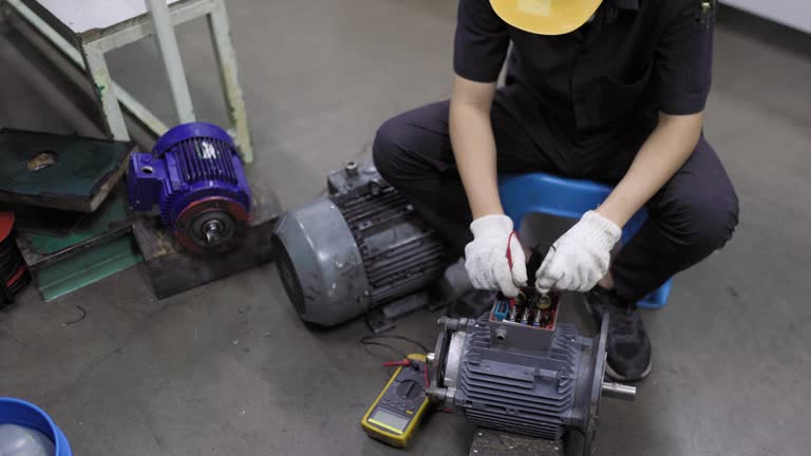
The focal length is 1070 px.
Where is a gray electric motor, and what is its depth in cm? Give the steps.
Pixel: (354, 249)
Endpoints: (280, 274), (423, 222)
Size in the image = √((423 − 280)² + (274 − 222)²) = 152 px
Real size ≈ 30.9 cm
Depth = focal length × real size ÷ size in the image = 1070 × 30.9 ÷ 152 = 217.5 cm
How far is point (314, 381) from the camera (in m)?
2.167
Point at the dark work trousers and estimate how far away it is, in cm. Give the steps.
Pixel: (535, 150)
Endpoints: (374, 144), (732, 229)
Size in the image = √((732 − 374)² + (229 − 144)²) = 368 px
Real size ≈ 74.0 cm
Depth = focal length × real size ÷ size in the image = 1070 × 74.0 ÷ 368 = 215.2 cm
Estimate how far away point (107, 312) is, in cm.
230.1
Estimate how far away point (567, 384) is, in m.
1.844
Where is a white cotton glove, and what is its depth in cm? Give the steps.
Pixel: (495, 255)
Endpoints: (485, 215), (507, 296)
Size in the image = √((507 − 485)² + (296 − 215)²) = 84 px
Real size ≈ 15.0 cm
Depth = focal length × real size ÷ size in the image = 1070 × 15.0 ÷ 84 = 191.1 cm
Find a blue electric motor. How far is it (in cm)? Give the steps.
Pixel: (194, 187)
Endpoints: (158, 139), (237, 244)
Size in the image = √((237 − 158)² + (244 − 139)²) = 131 px
Real size ≈ 27.3 cm
Depth = focal length × real size ÷ size in the image = 1070 × 27.3 ÷ 131 = 223.0 cm
